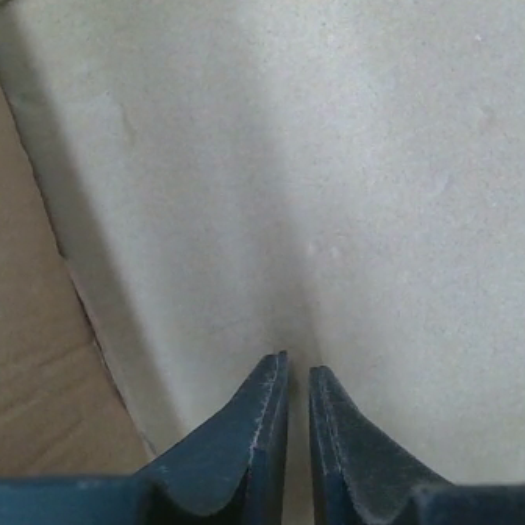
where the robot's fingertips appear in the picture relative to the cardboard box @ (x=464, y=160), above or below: Below.
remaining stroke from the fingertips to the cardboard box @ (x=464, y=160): 3.4 cm.
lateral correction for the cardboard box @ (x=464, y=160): Right 3.8 cm.
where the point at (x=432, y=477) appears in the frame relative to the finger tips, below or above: Below.
